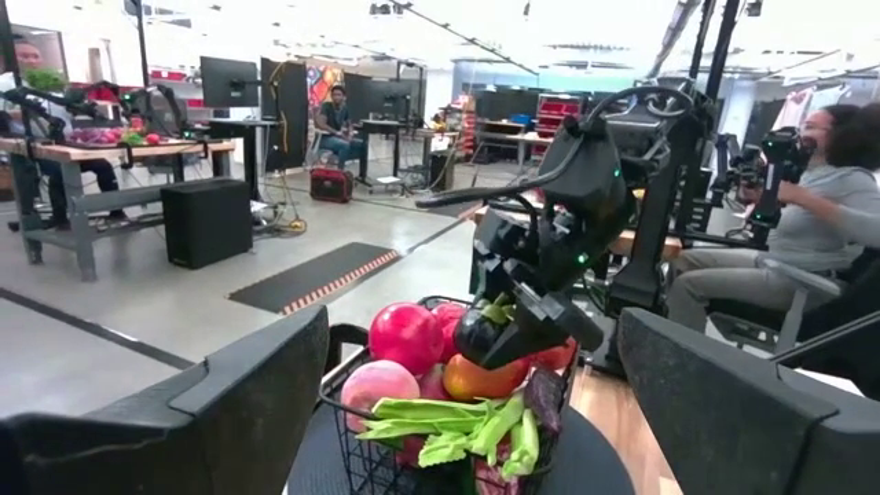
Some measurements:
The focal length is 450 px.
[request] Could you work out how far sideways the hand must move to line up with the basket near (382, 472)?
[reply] Roughly 7.6 cm left for the basket near (382, 472).
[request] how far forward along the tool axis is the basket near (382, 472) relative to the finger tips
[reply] Around 27.5 cm to go.
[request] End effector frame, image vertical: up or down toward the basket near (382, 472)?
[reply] Head down to aim at the basket near (382, 472).
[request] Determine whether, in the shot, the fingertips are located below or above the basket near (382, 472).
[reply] The fingertips appear above the basket near (382, 472) in the shot.
